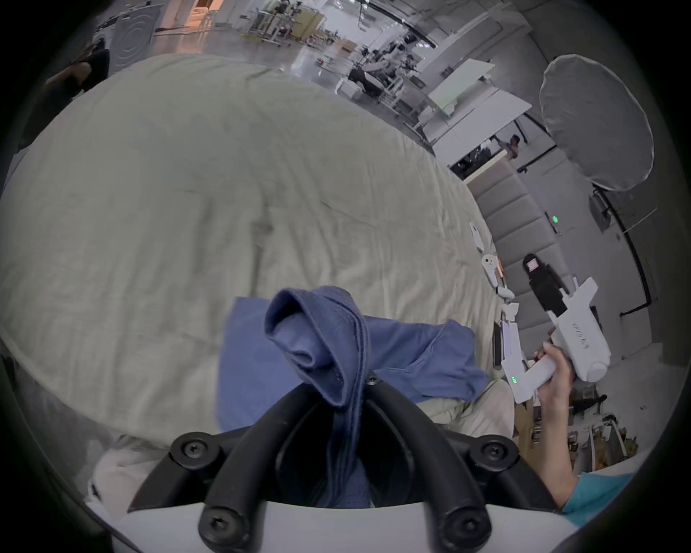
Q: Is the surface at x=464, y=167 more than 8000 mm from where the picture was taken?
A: No
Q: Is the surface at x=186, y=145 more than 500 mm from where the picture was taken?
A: No
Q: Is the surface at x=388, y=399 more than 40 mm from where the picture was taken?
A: Yes
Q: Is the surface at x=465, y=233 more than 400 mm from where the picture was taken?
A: Yes
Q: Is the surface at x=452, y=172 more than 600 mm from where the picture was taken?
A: Yes
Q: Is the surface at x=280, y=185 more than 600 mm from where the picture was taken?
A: No
